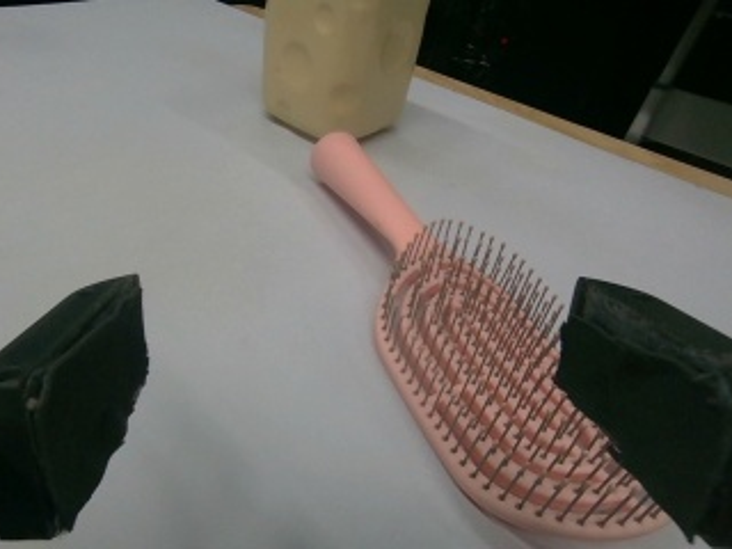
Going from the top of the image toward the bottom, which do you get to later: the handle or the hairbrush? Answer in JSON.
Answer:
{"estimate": "the hairbrush"}
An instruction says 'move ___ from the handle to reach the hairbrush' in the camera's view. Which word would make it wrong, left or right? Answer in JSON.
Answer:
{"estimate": "left"}
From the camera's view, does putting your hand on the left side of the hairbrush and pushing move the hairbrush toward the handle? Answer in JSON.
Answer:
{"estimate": "no"}
